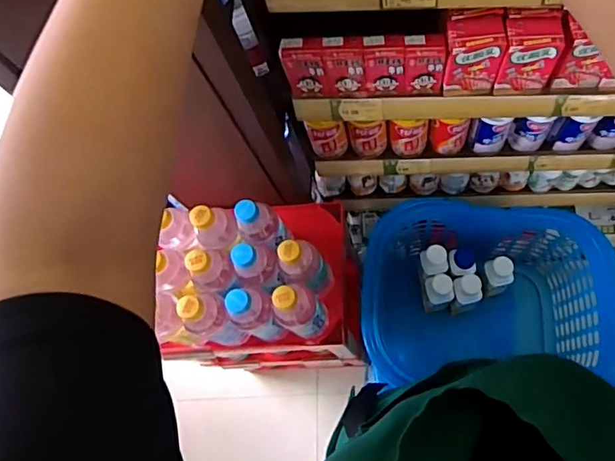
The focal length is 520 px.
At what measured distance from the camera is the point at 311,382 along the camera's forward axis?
144.3 cm

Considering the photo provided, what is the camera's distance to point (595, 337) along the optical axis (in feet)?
2.692

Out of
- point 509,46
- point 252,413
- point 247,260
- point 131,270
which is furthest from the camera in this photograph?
point 252,413

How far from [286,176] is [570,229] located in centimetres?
50.0

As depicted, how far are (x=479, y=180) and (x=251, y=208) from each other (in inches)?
18.69

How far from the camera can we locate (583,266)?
0.868 meters

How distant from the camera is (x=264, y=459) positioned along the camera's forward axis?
1.397 m

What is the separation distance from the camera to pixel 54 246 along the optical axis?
10.20 inches

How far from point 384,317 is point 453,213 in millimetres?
250

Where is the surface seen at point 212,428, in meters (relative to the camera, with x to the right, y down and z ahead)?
(-0.218, 0.470, 1.360)

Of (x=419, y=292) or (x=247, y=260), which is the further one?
(x=419, y=292)

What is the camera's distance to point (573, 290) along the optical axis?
919 millimetres

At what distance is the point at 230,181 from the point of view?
91.9 cm

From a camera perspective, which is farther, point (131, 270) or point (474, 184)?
point (474, 184)

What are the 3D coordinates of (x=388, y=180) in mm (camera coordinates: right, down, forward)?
(164, -103, 1019)

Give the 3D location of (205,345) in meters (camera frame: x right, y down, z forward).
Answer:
(-0.154, 0.176, 0.879)

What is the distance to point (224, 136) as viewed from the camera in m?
0.861

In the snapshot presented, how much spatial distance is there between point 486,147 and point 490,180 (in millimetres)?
154

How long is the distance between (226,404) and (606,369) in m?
0.916

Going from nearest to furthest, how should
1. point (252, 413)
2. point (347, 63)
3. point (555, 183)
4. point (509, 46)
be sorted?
point (509, 46), point (347, 63), point (555, 183), point (252, 413)

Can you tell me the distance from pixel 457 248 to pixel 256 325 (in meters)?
0.426

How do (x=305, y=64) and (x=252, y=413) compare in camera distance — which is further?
(x=252, y=413)

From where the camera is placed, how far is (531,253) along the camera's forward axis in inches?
38.58
